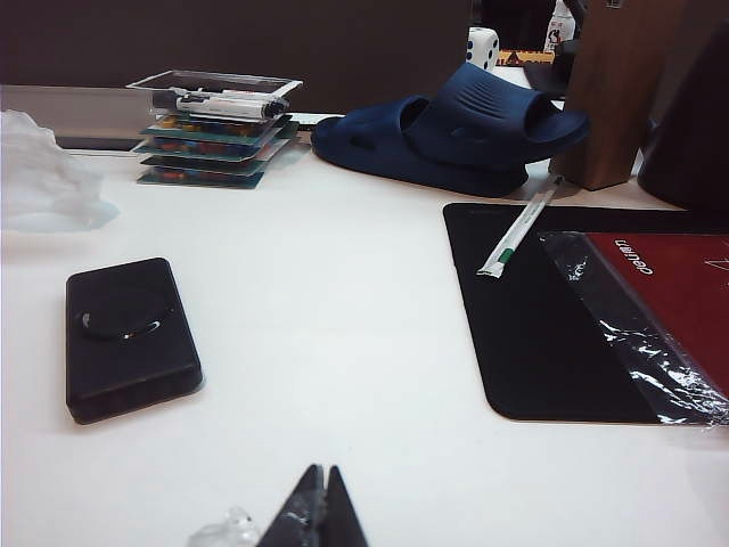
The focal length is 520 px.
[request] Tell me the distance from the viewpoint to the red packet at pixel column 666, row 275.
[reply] Around 42 cm
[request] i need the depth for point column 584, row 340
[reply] Around 35 cm
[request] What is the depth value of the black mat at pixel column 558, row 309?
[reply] Around 38 cm
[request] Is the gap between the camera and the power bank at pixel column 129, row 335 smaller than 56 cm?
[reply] Yes
